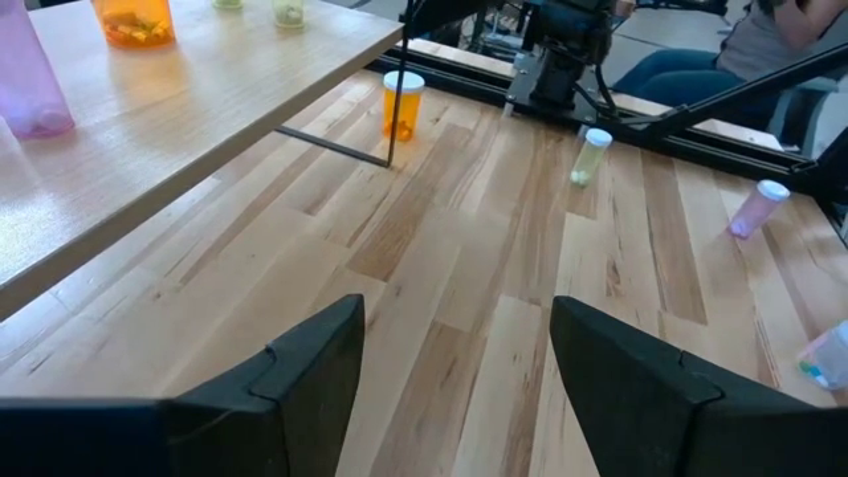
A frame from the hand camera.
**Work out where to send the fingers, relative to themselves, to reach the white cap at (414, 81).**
27 mm to the left, 61 mm up and 423 mm forward

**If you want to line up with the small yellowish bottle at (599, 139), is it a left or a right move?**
right

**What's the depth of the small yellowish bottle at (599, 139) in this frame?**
roughly 465 mm

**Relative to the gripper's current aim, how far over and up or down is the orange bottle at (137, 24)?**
188 mm to the left and 92 mm up

